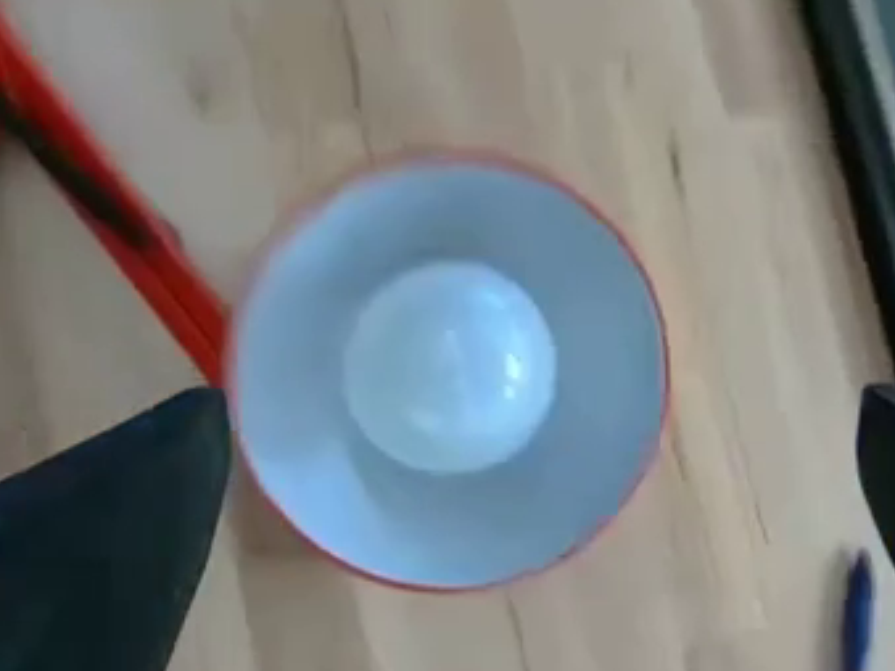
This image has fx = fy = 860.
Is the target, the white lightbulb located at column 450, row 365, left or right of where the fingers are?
Left, that's it.
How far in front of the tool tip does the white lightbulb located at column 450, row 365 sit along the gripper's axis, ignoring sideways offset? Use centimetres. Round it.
The white lightbulb located at column 450, row 365 is 11 cm ahead.
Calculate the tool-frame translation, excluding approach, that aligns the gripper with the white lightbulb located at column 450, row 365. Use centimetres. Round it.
It's 1 cm left and 5 cm down.
